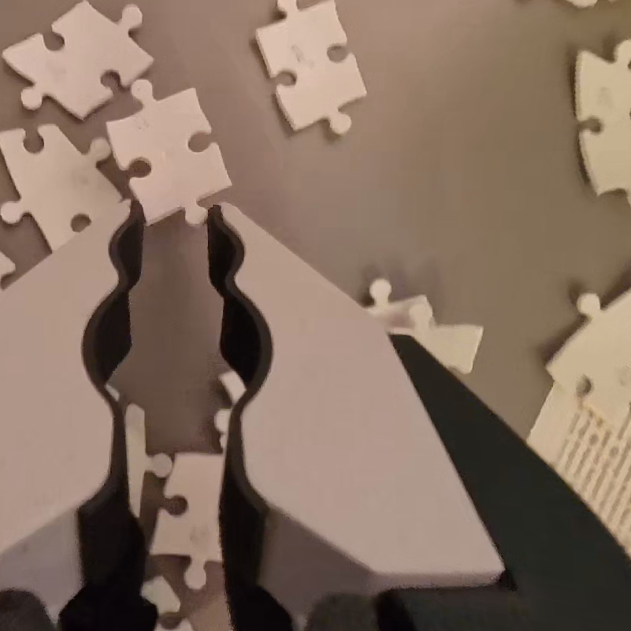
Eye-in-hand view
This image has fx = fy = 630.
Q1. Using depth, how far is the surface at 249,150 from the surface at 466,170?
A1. 6.2 centimetres

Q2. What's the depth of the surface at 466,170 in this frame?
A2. 19.1 centimetres

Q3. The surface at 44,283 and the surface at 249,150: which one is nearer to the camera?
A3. the surface at 44,283

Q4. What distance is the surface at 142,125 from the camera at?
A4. 16.5 centimetres

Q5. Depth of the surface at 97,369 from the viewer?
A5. 8.9 centimetres

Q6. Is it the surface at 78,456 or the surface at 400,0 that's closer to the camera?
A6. the surface at 78,456

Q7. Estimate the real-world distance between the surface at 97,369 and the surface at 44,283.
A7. 1.9 centimetres

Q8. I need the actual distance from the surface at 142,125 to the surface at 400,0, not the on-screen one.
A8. 8.4 centimetres

